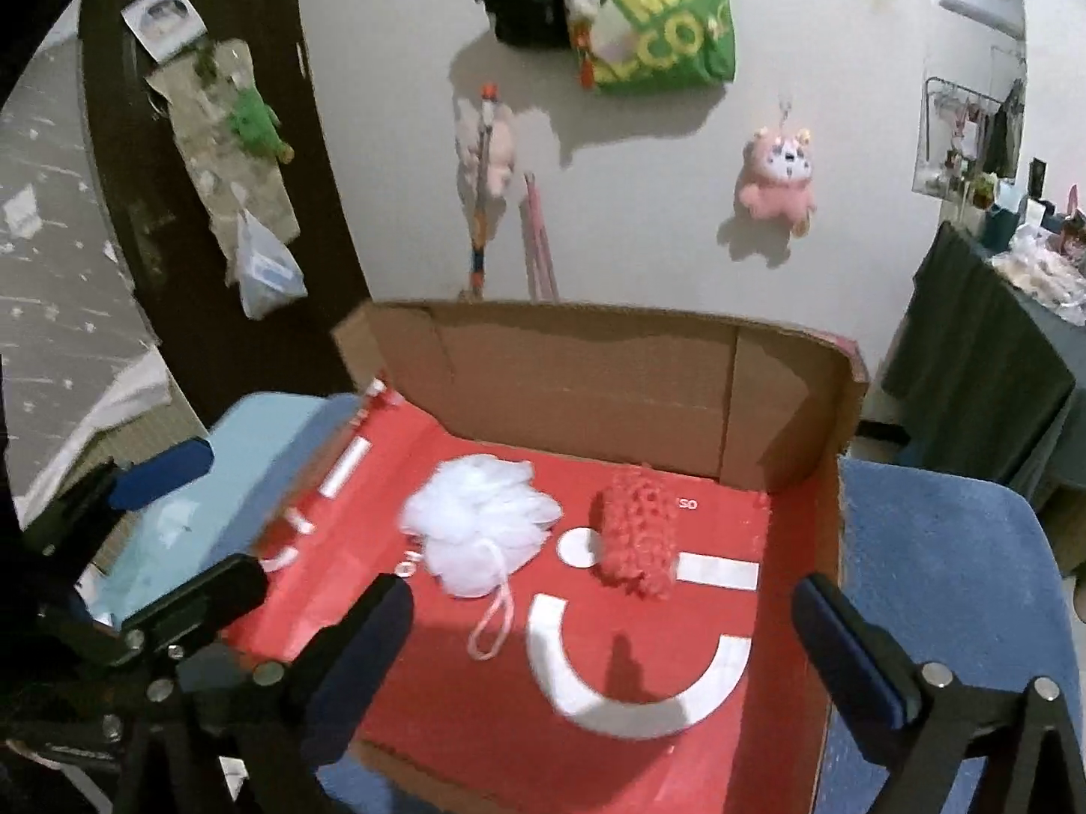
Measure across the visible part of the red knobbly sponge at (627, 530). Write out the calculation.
Real span ≈ 4.7 cm
Endpoints: (598, 528), (676, 534)
Span in the image = √((676 - 598)² + (534 - 528)²) = 78 px
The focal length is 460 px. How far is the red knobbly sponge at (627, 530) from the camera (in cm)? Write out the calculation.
Depth = focal length × real span / span in the image = 460 × 4.7 / 78 = 27.7 cm
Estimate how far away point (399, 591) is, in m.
0.10
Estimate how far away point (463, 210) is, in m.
1.19
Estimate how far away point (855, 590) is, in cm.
26.3
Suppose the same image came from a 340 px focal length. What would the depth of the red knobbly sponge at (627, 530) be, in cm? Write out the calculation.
Depth = focal length × real span / span in the image = 340 × 4.7 / 78 = 20.5 cm
